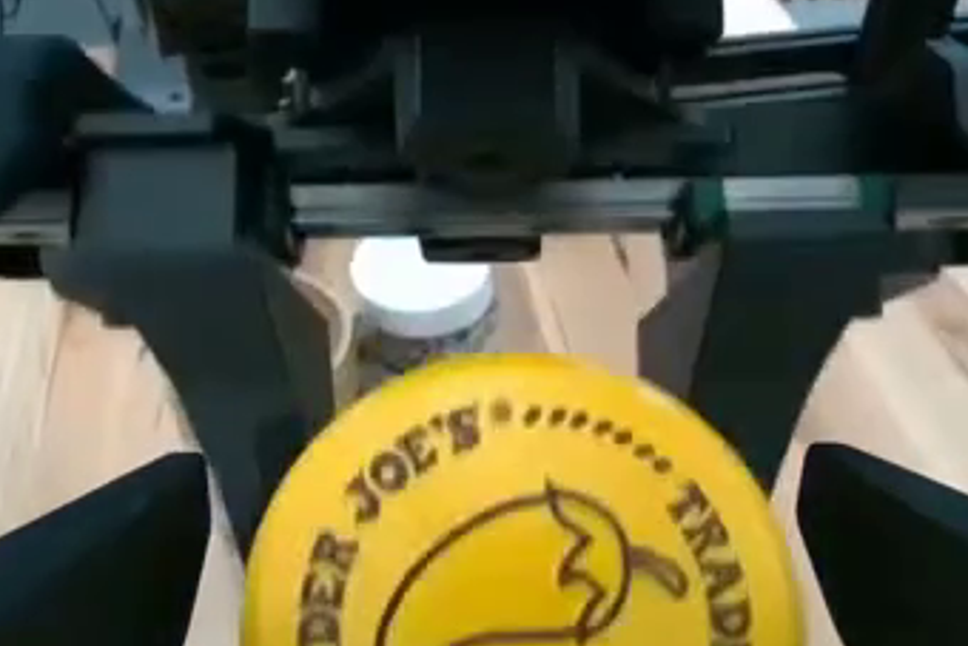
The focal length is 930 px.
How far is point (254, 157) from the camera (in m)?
0.122
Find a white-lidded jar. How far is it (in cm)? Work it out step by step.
Pixel: (422, 300)
Opposite edges: (359, 314), (493, 304)
Span in pixels = √((493 − 359)² + (314 − 304)²) = 134 px
Actual span ≈ 4.2 cm
Distance = focal length × actual span / span in pixels = 930 × 4.2 / 134 = 29.1 cm
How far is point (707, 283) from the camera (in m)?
0.117
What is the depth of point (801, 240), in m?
0.110
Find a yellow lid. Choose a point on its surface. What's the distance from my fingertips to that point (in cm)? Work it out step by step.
Where the fingertips would meet: pixel (519, 489), depth ≈ 11.0 cm
Yellow lid: pixel (525, 604), depth ≈ 7.4 cm
Ahead = object depth − fingertip depth = 7.4 − 11.0 = -3.6 cm
Right of the fingertips ≈ -0.3 cm
Down from the fingertips ≈ 0.3 cm
Straight-line distance = √(ahead² + right² + down²) = √((-3.6)² + (-0.3)² + 0.3²) = 3.6 cm
